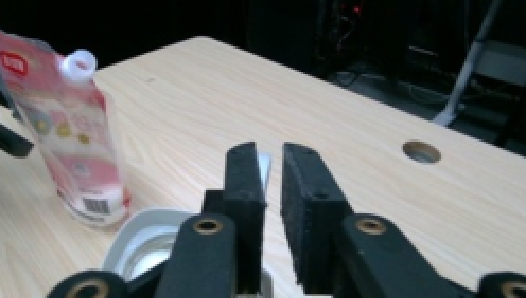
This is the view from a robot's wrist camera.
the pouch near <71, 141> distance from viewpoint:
0.288 meters.
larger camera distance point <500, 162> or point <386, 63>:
Point <386, 63>.
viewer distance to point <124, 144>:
0.474 meters.
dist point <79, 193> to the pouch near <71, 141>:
0.061 meters.
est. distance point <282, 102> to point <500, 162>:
0.315 meters.
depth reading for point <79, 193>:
0.321 meters.
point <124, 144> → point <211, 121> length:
0.131 meters.
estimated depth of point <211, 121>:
0.527 meters.
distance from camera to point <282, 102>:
0.583 meters.
